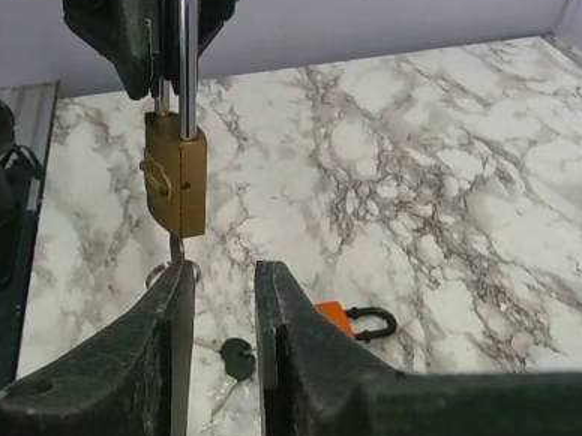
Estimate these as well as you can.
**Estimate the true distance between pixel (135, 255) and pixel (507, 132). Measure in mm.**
approx. 444 mm

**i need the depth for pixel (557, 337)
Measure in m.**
approx. 0.479 m

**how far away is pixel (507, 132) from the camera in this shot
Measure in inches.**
approx. 27.4 in

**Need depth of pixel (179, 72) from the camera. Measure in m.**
approx. 0.143 m

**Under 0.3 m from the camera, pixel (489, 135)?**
nope

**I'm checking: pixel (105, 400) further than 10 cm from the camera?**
nope

